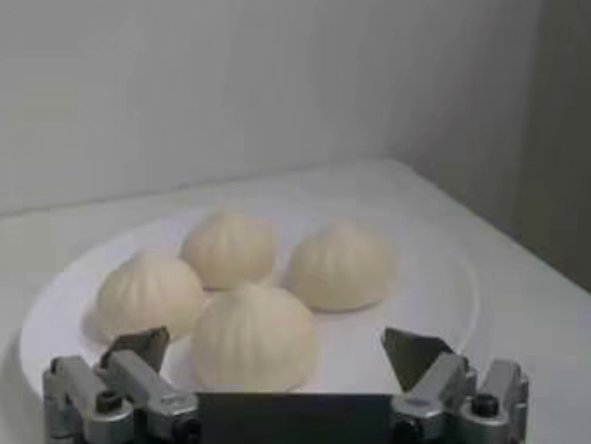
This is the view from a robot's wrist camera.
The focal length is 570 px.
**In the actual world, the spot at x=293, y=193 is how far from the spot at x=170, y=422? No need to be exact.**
Just about 54 centimeters.

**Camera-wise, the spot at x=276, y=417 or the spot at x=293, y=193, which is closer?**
Closer: the spot at x=276, y=417

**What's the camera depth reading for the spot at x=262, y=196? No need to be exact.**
I'd say 67 centimeters.

